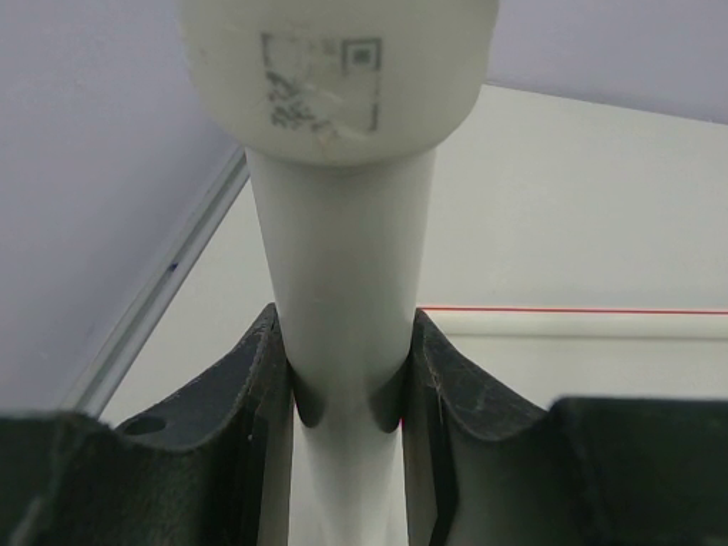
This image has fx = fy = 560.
Does the camera see the spot at pixel (520, 46) from a shorter distance than the spot at pixel (160, 418)? (yes/no)
no
need distance the spot at pixel (258, 294) to the spot at pixel (378, 84)
(Unit: mm)
419
Estimate the distance from the camera to the spot at pixel (258, 294). (Unit: mm)
468
How far is the spot at pixel (470, 71) from where the picture was taken? (Unit: mm)
66
Of the spot at pixel (413, 371) and the spot at pixel (255, 253), is the latter farther from the camera? (yes/no)
yes
Can you tell if the spot at pixel (378, 84) is more than 80 millimetres away from the camera? (yes/no)
no
